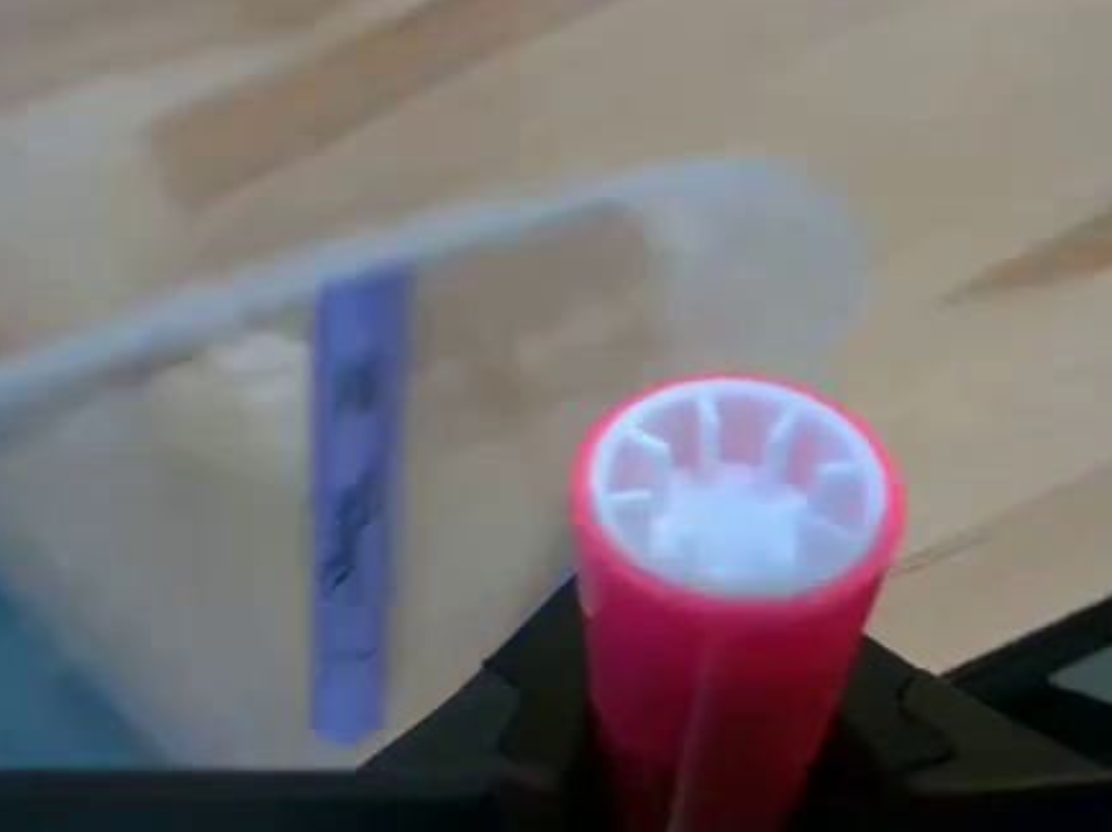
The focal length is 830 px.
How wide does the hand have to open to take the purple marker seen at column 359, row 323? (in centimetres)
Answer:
2.0
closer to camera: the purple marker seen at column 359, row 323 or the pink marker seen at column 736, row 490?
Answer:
pink marker
